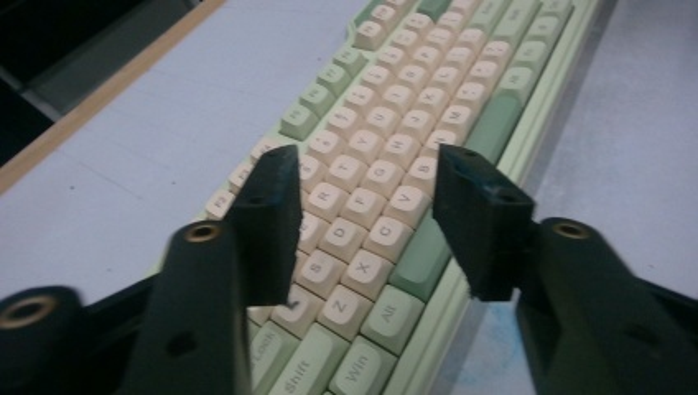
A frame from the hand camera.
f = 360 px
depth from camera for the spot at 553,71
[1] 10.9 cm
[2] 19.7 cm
2
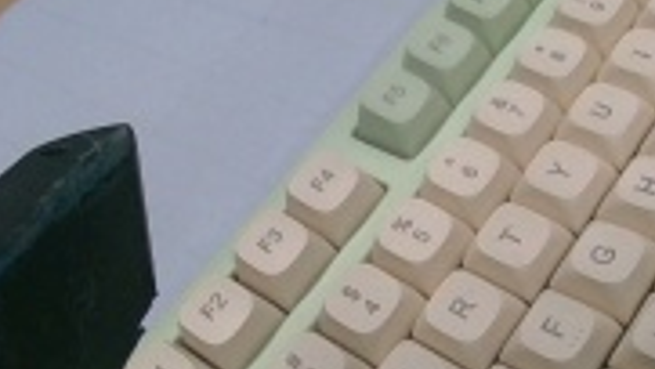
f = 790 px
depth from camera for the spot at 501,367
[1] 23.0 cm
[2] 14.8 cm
2
